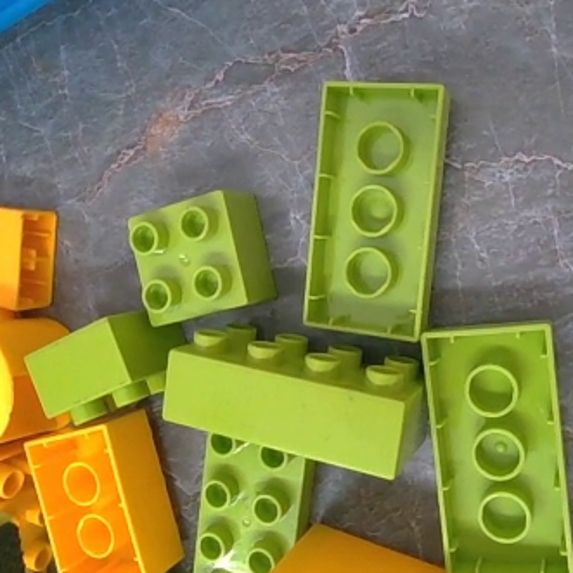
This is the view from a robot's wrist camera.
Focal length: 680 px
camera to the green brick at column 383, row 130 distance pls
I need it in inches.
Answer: 7in
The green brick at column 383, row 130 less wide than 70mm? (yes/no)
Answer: Yes
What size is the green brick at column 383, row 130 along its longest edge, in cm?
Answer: 6cm
